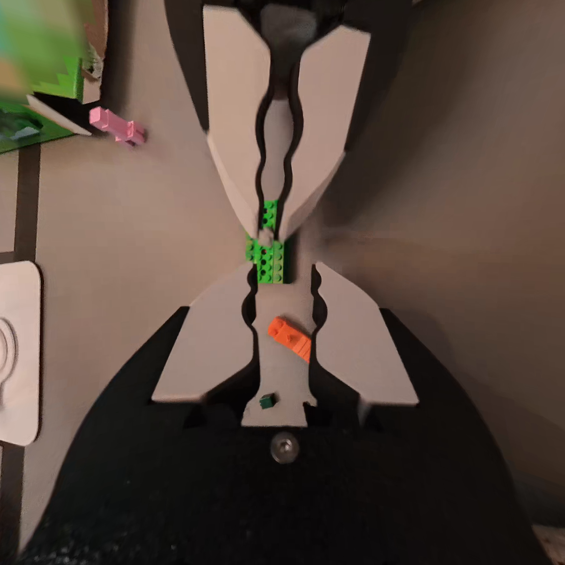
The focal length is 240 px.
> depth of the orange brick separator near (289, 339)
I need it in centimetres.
That's 17.9 centimetres.
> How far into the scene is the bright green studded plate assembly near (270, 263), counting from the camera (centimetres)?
That's 18.1 centimetres.
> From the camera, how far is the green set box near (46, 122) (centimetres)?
I'd say 26.2 centimetres.
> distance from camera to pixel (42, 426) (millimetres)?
Roughly 285 millimetres from the viewpoint.
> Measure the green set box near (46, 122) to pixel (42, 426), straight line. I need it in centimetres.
approx 35.2 centimetres
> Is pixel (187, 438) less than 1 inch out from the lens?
No
